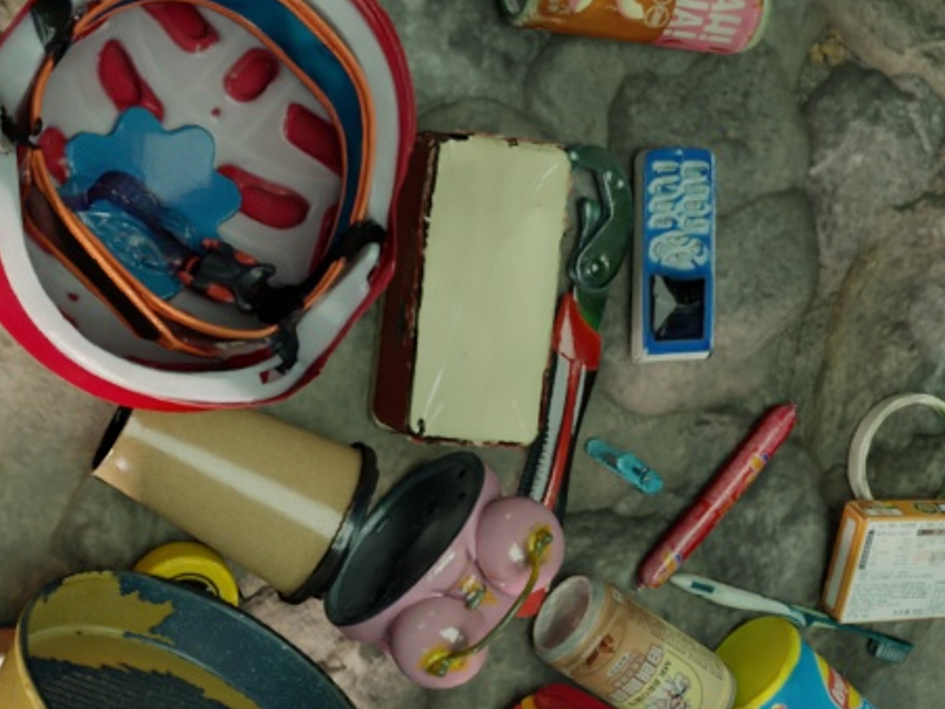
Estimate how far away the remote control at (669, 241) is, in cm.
111.4
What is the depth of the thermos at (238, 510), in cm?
98.7
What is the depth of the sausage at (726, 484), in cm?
115.1
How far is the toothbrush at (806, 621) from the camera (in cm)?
118.8
